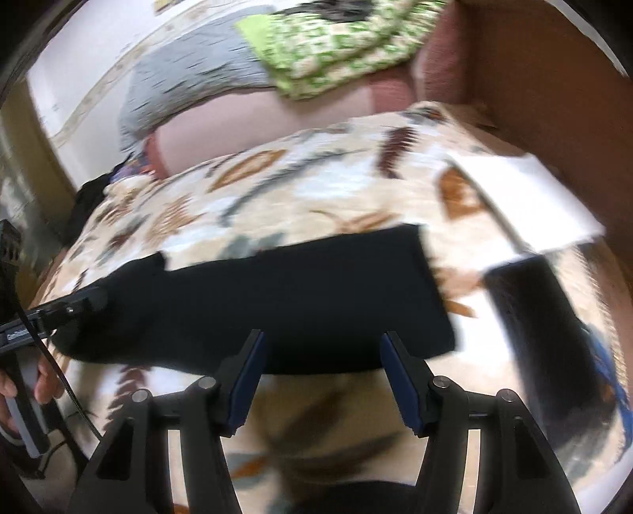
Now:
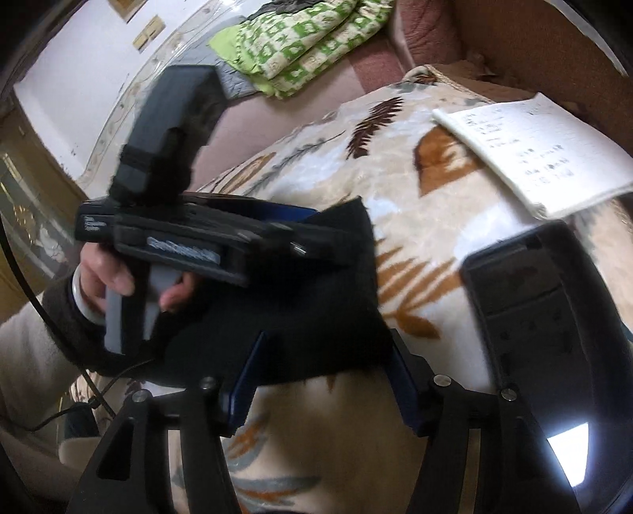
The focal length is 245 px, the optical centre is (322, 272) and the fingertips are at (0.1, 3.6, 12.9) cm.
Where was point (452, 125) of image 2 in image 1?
[466, 169]
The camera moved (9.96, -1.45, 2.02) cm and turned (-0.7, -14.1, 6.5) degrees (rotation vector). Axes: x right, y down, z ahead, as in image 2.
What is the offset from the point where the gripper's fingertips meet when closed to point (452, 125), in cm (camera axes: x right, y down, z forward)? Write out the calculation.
Same point in image 1: (466, 169)
Lens distortion: too large to triangulate
Depth by eye ≈ 17.8 cm
Right of the camera ≈ 12.5 cm
Down from the camera ≈ -14.2 cm
Offset = (right, down, depth) − fingertips = (12.5, -14.2, 17.8) − (0.1, 3.6, 12.9) = (12.4, -17.8, 4.9) cm
Would the fingertips close on that exact spot? no
